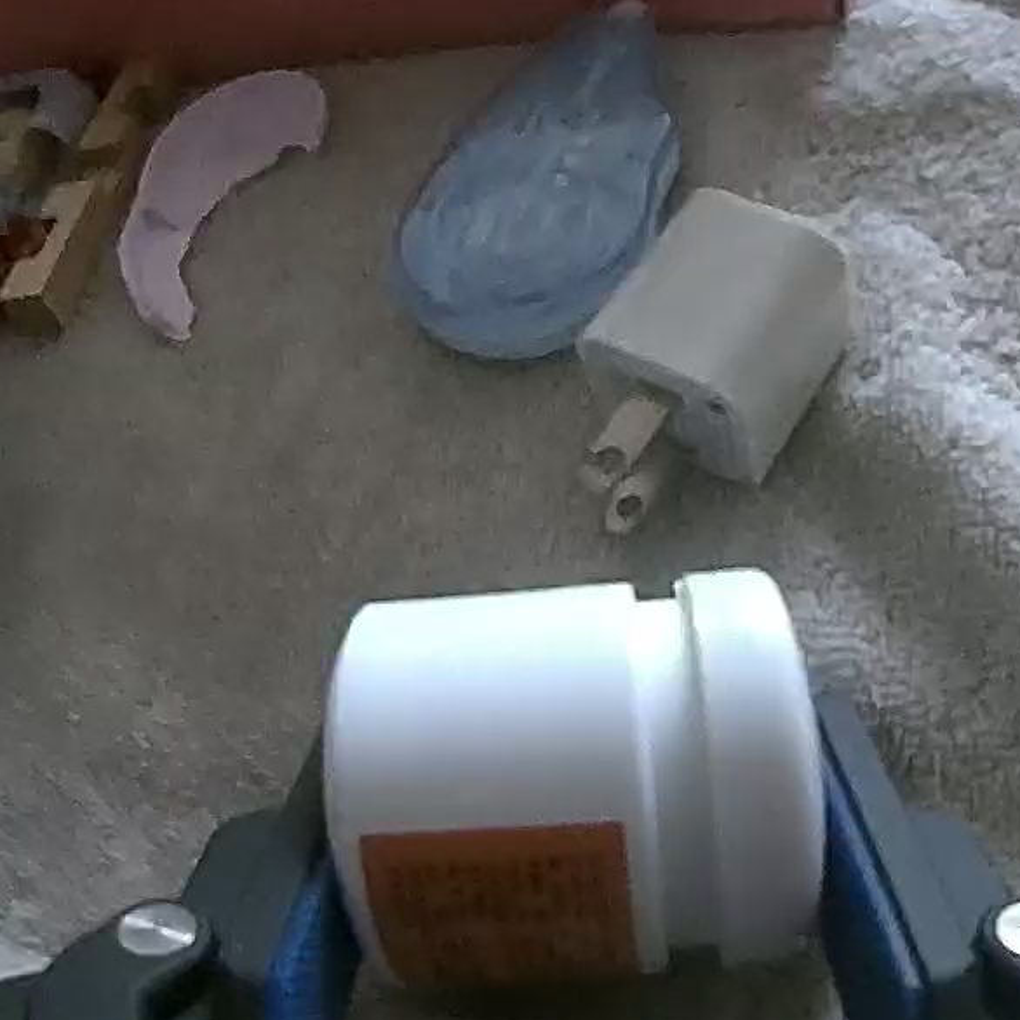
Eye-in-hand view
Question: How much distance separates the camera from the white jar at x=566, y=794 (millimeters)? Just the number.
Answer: 87

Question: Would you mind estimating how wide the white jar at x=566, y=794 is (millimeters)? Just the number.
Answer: 43

